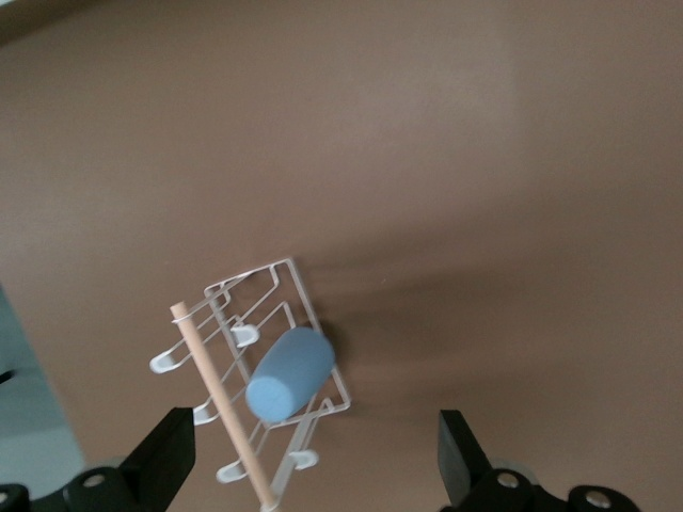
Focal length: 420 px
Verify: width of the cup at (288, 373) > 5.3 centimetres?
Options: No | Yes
Yes
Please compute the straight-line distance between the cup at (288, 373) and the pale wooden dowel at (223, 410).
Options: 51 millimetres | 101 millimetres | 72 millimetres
72 millimetres
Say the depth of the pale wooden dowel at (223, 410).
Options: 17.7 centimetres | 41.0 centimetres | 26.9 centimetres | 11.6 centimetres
41.0 centimetres
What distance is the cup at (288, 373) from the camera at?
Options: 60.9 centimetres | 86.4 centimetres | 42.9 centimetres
42.9 centimetres
